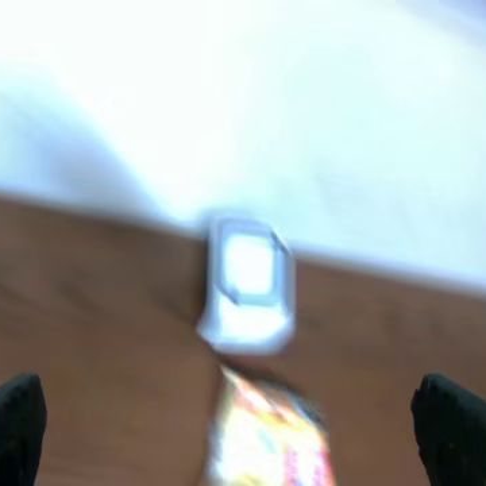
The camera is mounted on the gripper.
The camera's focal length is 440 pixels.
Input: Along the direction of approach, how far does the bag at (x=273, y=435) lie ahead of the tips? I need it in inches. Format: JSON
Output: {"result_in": 9.5}
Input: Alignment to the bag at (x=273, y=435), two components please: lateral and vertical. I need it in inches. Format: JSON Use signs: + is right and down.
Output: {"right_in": 1.9, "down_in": 11.6}
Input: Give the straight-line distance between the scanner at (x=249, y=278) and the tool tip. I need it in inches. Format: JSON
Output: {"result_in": 15.7}
